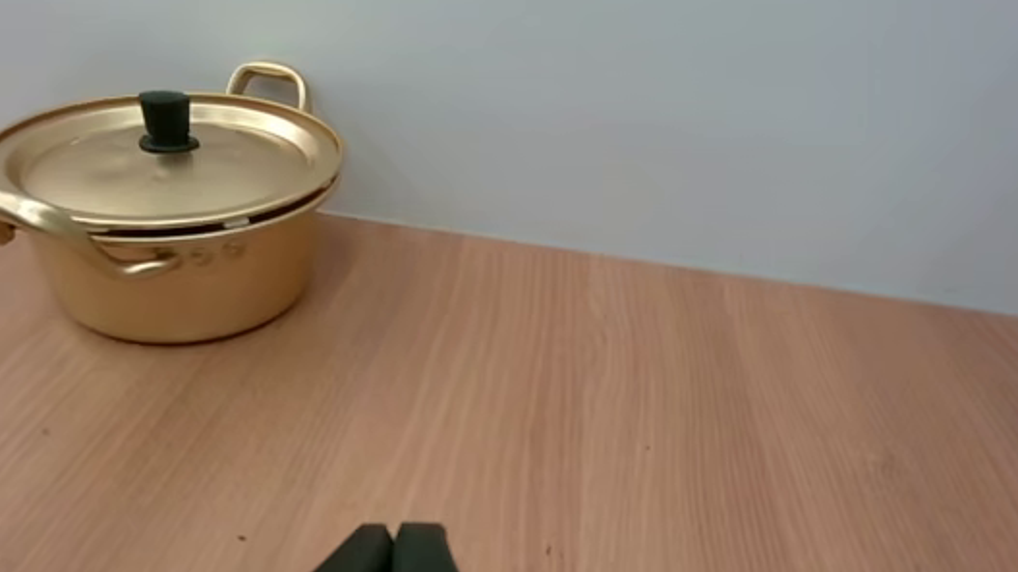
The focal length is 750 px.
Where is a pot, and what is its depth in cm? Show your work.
Position in the image: (163, 207)
Endpoints: (34, 247), (337, 176)
Apparent span = sqrt((337 - 34)^2 + (247 - 176)^2) = 311 px
True span: about 13.5 cm
Depth = focal length * true span / apparent span = 750 * 13.5 / 311 = 32.6 cm
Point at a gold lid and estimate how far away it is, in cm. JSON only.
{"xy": [99, 159], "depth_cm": 35.3}
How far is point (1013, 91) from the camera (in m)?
0.398
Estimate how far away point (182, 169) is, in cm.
34.8
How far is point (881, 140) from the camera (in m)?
0.422
